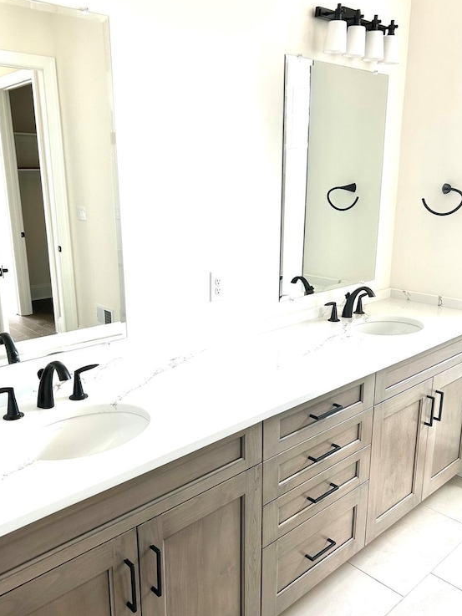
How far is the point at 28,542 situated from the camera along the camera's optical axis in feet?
3.60

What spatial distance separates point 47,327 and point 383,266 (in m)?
1.88

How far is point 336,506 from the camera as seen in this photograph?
1927 millimetres

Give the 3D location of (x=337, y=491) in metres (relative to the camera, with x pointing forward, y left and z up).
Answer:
(1.91, -0.37, -0.65)

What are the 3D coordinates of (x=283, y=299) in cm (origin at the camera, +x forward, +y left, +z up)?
(235, -23, 4)

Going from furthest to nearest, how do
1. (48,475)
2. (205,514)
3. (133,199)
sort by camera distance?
(133,199)
(205,514)
(48,475)

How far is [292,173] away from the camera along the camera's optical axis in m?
2.27

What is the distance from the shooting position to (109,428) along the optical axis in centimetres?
155

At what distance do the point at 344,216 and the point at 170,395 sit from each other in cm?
140

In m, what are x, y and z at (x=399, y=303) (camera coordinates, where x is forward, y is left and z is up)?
(2.83, -0.87, 0.02)

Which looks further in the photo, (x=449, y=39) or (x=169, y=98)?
(x=449, y=39)

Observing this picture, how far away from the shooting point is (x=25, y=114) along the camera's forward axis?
154 centimetres

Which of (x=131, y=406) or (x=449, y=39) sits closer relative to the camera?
(x=131, y=406)

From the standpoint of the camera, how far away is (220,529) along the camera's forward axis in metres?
1.51

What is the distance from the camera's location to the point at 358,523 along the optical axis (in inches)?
81.1

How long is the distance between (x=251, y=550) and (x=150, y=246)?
3.34 ft

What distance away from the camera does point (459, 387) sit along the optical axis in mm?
2544

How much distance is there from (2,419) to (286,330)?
123cm

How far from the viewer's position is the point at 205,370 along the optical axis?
1.81 meters

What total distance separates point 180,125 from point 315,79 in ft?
2.43

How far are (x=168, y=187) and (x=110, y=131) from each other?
0.27 m

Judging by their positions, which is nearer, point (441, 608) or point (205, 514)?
point (205, 514)

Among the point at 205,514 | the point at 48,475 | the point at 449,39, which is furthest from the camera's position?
the point at 449,39
